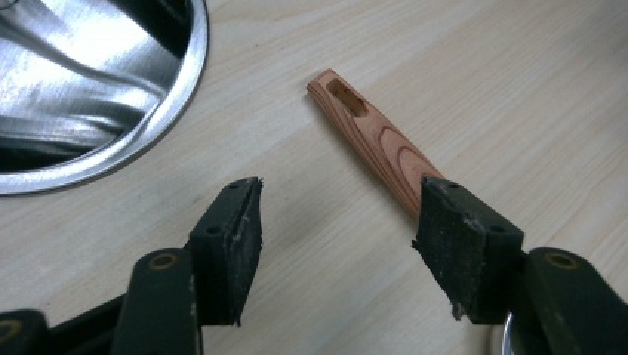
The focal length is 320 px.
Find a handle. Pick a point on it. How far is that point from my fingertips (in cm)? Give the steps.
Where the fingertips would meet: at (341, 199), depth ≈ 11.4 cm
Handle: at (375, 136), depth ≈ 14.6 cm
Forward = object depth - fingertip depth = 14.6 - 11.4 = 3.2 cm
Right of the fingertips ≈ 1.8 cm
Down from the fingertips ≈ -2.6 cm
Straight-line distance = sqrt(forward^2 + right^2 + down^2) = sqrt(3.2^2 + 1.8^2 + (-2.6)^2) = 4.5 cm
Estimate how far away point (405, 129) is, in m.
0.165
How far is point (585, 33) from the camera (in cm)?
20.5
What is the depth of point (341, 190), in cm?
15.2
